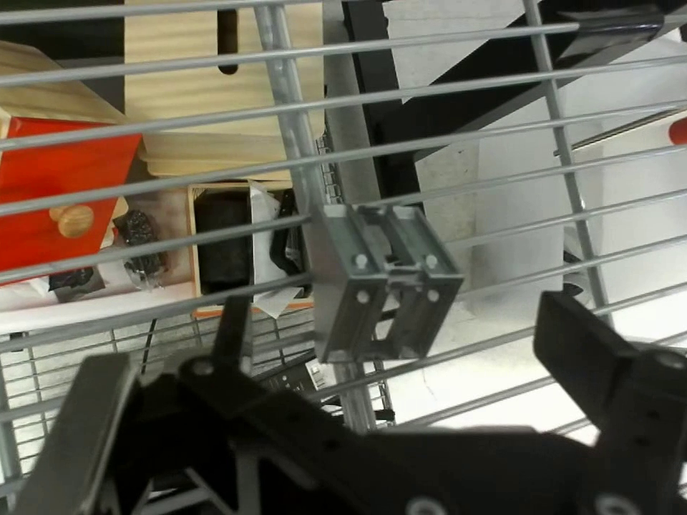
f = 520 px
[request] What's the distance from my viewpoint to the point at column 627, row 348, in cm? Leave out the unit.
[reply] 13.1
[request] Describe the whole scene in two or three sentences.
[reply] A silver metal bracket rests on a wire rack, with the dark fingers of a gripper in the foreground. Below the wires are light wooden pieces, a red panel with a round wooden knob, and a small wooden box with dark contents. Black bars and white surfaces fill much of the right side.
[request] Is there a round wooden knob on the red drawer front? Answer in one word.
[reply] Yes
[request] Give the depth of the point at column 242, row 491 relative to the camera. Report lengths in cm. Leave out the unit.
[reply] 9.9
[request] Need to know if the point at column 73, row 180 is further from the camera than the gray angle bracket at column 372, row 275. (Y/N)
[reply] Y.
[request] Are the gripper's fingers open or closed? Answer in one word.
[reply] Open
